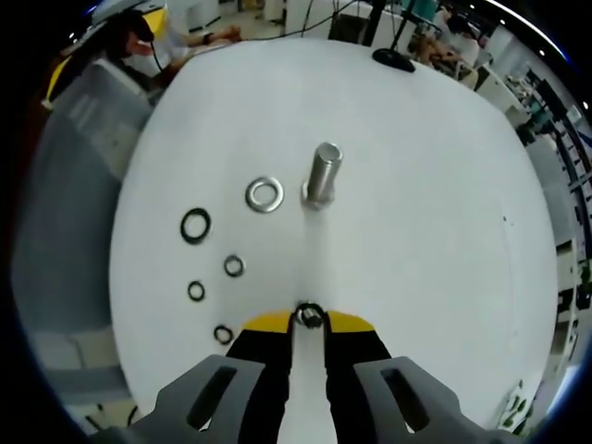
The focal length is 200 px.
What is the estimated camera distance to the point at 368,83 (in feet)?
0.83

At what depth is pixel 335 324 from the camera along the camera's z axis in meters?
0.09

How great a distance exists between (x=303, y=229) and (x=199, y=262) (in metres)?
0.10

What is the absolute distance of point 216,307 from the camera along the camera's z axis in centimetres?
14.6

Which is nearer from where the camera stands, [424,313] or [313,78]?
[424,313]

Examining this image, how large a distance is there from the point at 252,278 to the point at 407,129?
0.887ft

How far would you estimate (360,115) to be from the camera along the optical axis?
22.3 centimetres

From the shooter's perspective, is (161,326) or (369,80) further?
(369,80)

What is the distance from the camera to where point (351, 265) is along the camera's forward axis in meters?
0.17

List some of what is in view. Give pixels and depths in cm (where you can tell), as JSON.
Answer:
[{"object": "large bolt", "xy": [321, 176], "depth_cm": 13.5}, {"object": "small washer", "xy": [302, 314]}]

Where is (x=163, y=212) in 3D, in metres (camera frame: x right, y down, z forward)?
(-0.145, -0.014, 0.167)

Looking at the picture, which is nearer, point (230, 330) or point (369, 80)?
point (230, 330)

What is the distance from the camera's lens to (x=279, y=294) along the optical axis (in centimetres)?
15.4

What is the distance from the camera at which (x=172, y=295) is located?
0.14 m

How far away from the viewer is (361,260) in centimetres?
16.8

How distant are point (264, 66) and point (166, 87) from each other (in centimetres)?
21.7

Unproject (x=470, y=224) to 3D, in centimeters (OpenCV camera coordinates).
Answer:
(22.3, -0.2, 19.0)

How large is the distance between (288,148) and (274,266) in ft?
0.40
